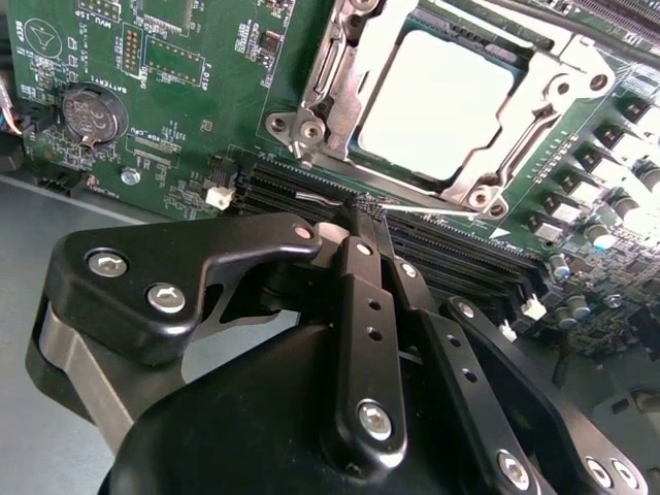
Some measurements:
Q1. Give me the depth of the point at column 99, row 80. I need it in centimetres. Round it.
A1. Its depth is about 15cm.

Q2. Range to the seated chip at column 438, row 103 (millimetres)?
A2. It's 133mm away.

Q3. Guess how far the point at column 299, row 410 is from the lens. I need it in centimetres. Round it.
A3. 7cm.

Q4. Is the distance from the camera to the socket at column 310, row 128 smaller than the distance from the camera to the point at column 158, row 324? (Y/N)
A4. N.

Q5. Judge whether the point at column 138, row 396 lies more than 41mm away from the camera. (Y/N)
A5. Y.

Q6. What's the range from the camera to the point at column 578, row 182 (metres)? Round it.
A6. Roughly 0.15m from the viewpoint.

